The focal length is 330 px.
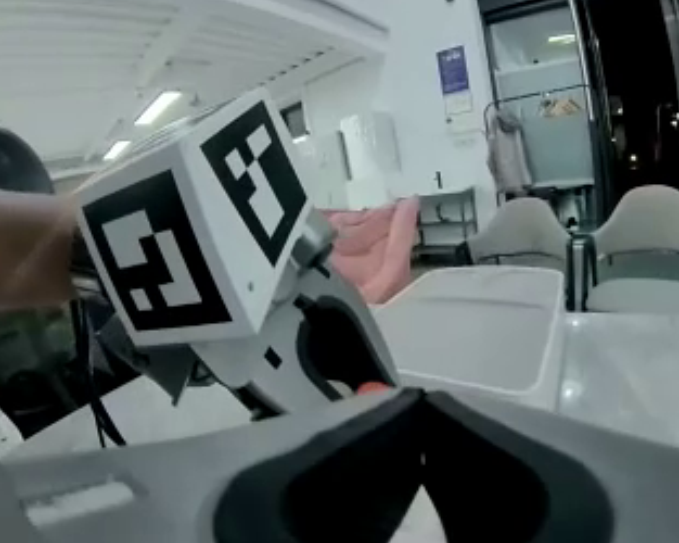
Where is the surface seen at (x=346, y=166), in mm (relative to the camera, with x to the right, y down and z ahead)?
(48, -1176, 3584)

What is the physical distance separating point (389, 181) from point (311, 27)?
1714mm

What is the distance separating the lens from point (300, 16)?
7.694ft

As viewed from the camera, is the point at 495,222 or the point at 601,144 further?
the point at 601,144

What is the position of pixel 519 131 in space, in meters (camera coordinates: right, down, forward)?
(1.685, -1.335, 2.621)

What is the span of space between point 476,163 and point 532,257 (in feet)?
5.957

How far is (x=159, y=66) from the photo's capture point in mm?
2756

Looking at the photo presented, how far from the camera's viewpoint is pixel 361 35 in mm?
2870

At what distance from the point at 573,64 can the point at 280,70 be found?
11.883 ft

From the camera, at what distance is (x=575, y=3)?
76.28 inches

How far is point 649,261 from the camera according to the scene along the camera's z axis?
1.696 metres

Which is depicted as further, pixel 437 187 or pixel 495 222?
pixel 437 187

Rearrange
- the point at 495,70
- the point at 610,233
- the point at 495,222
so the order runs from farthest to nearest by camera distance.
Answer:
the point at 495,70, the point at 495,222, the point at 610,233

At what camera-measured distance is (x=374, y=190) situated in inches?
134.72

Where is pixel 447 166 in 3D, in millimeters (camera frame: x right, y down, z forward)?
(1105, -1095, 3148)

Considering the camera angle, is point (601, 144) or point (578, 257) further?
point (601, 144)

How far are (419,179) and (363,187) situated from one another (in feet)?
2.069

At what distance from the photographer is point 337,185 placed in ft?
12.239

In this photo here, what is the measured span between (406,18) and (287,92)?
200.4 centimetres

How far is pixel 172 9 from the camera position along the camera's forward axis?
216.3 centimetres

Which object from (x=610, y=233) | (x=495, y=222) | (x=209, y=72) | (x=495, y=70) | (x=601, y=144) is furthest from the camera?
(x=209, y=72)

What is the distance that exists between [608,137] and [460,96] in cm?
154.3

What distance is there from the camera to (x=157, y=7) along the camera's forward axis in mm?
2097
